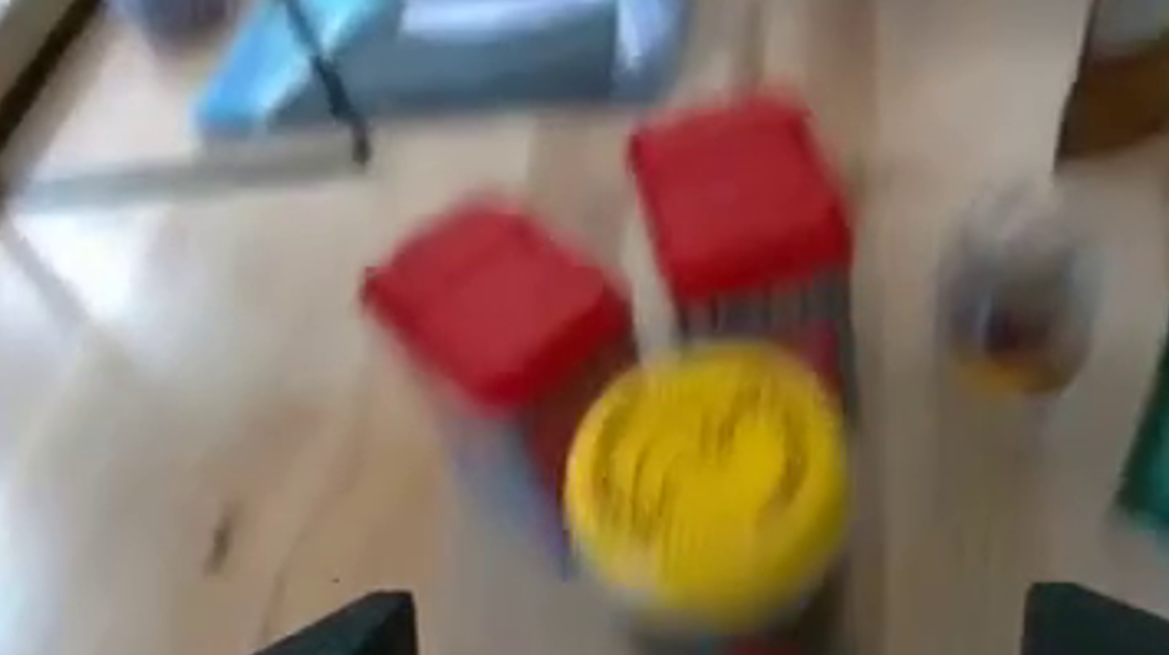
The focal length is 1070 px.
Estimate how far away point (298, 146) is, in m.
0.456
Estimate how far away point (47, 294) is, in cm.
43.3
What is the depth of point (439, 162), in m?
0.429
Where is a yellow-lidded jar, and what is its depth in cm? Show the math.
Location: (709, 472)
Opposite edges: (589, 572), (836, 564)
Size in pixels = √((836 − 589)² + (572 − 564)²) = 247 px
Actual size ≈ 4.1 cm
Distance from the camera = focal length × actual size / size in pixels = 1070 × 4.1 / 247 = 17.8 cm
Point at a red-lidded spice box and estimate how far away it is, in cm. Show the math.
Location: (729, 169)
Opposite edges: (669, 288), (850, 240)
Size in pixels = √((850 − 669)² + (288 − 240)²) = 187 px
Actual size ≈ 4.3 cm
Distance from the camera = focal length × actual size / size in pixels = 1070 × 4.3 / 187 = 24.6 cm
